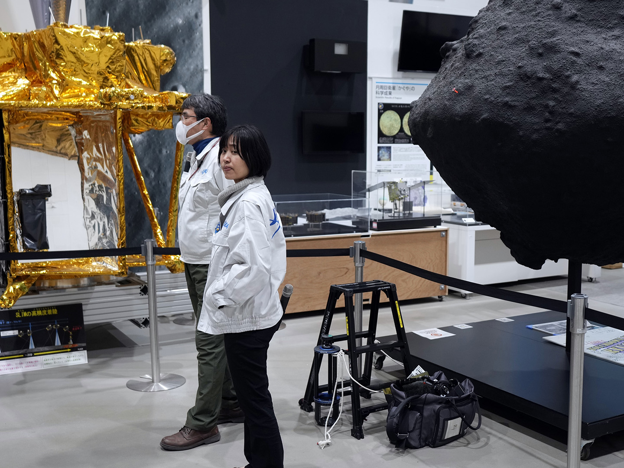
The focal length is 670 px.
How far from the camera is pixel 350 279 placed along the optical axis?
584cm

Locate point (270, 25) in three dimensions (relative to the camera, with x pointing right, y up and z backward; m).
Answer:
(-0.42, 2.09, -6.77)

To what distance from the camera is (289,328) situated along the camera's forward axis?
5374 millimetres

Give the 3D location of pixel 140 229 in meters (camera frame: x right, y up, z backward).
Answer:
(-1.55, 0.04, -6.12)

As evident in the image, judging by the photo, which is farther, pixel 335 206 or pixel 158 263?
pixel 335 206

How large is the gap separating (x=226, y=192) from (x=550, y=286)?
5.28 meters

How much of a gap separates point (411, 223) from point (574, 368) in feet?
12.3

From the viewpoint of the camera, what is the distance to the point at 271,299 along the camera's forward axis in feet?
8.02

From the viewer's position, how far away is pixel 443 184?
6636 mm

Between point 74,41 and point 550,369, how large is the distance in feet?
11.5

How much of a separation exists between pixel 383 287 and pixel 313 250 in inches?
23.4

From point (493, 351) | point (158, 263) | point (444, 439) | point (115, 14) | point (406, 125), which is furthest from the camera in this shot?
point (406, 125)

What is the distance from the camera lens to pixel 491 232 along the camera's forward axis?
6531 millimetres

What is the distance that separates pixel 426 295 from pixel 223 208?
159 inches

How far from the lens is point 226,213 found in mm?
2472

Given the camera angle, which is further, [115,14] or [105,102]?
[115,14]

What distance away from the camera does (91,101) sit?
14.1 ft

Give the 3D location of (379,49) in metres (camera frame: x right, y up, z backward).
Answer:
(0.74, 2.03, -7.35)

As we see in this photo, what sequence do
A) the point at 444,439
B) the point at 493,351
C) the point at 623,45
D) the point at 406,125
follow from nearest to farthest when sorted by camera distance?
the point at 623,45, the point at 444,439, the point at 493,351, the point at 406,125

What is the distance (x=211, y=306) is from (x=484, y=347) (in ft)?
7.14

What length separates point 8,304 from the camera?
4254 millimetres

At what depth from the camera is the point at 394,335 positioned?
407 centimetres

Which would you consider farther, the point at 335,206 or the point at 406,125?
the point at 406,125
